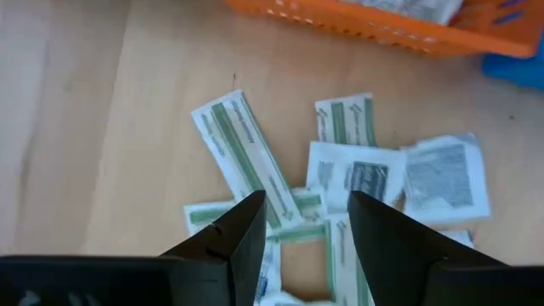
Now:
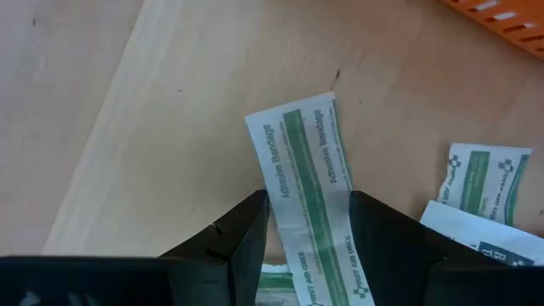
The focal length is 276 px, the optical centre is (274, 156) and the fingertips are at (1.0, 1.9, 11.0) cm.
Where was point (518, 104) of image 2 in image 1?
[351, 68]
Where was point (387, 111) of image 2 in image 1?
[272, 91]
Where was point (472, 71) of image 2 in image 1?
[315, 55]
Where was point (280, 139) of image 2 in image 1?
[213, 122]
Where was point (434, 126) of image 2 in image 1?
[301, 92]
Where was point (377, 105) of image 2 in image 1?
[265, 89]
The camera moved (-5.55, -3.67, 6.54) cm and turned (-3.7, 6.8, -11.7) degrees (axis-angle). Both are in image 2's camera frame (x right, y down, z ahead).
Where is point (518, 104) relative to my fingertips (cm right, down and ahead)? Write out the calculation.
Match in image 1: (351, 68)
Lens distortion: small
With the camera's turn undone = (351, 68) rotated by (3.7, -6.8, 11.7) degrees = (336, 65)
Shift in x = 336 - 518 = -182 px
Pixels from centre = 336 - 274 = 62 px
Depth = (focal length × move right - pixels from centre × move ahead) / shift = (276 × (-5.55) - 62 × 6.54) / (-182) = (-1531.8 - 405.48) / (-182) = -1937.28 / (-182) = 10.6 cm
Right of the camera = (x - centre x) × depth / focal length = (518 - 274) × 10.6 / 276 = 9.4 cm
Down from the camera = (y - centre y) × depth / focal length = (104 - 156) × 10.6 / 276 = -2.0 cm
Offset = (right, down, depth) - fingertips = (9.4, -2.0, 10.6) - (1.0, 1.9, 11.0) = (8.4, -3.9, -0.4) cm
Between the fingers? no
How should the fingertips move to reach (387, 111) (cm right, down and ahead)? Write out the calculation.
Match in image 1: (272, 91)
Lens distortion: small
With the camera's turn undone = (272, 91) rotated by (3.7, -6.8, 11.7) degrees = (254, 69)
Shift in x = 254 - 387 = -133 px
Pixels from centre = 254 - 274 = -20 px
Depth = (focal length × move right - pixels from centre × move ahead) / shift = (276 × (-5.55) - (-20) × 6.54) / (-133) = (-1531.8 - (-130.8)) / (-133) = -1401 / (-133) = 10.5 cm
Right of the camera = (x - centre x) × depth / focal length = (387 - 274) × 10.5 / 276 = 4.3 cm
Down from the camera = (y - centre y) × depth / focal length = (111 - 156) × 10.5 / 276 = -1.7 cm
Offset = (right, down, depth) - fingertips = (4.3, -1.7, 10.5) - (1.0, 1.9, 11.0) = (3.3, -3.6, -0.5) cm
Between the fingers? no
